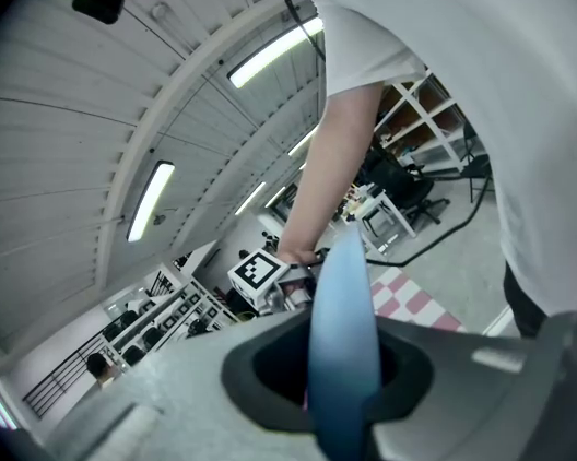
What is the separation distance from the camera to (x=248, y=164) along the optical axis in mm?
3676

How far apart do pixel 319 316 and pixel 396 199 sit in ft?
7.510

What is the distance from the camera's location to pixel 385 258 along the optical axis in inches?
79.61

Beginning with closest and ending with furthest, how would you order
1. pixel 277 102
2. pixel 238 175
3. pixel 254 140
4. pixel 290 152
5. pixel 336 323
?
pixel 336 323
pixel 277 102
pixel 254 140
pixel 238 175
pixel 290 152

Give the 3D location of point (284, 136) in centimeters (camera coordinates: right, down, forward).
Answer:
(-15.0, -234.9, 380.1)

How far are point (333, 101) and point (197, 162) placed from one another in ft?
9.493

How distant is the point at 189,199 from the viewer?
304.9cm

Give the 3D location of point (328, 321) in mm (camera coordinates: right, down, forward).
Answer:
(21, 52, 84)

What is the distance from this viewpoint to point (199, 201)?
11.149 ft

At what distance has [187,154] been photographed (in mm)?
2162

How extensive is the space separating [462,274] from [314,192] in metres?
1.672

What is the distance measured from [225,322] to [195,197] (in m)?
2.487

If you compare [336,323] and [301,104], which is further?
[301,104]

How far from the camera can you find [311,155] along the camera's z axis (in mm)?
237

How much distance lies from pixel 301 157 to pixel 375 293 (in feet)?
15.414

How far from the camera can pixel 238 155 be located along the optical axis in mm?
3152

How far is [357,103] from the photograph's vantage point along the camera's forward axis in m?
0.182

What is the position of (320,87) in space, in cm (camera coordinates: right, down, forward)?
(58.5, -311.3, 286.9)

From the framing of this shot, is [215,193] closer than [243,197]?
Yes

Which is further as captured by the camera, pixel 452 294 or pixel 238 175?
pixel 238 175

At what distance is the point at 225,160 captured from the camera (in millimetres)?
3045

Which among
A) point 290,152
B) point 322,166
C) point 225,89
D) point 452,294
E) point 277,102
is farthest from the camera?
point 290,152

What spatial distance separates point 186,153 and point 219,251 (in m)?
3.412
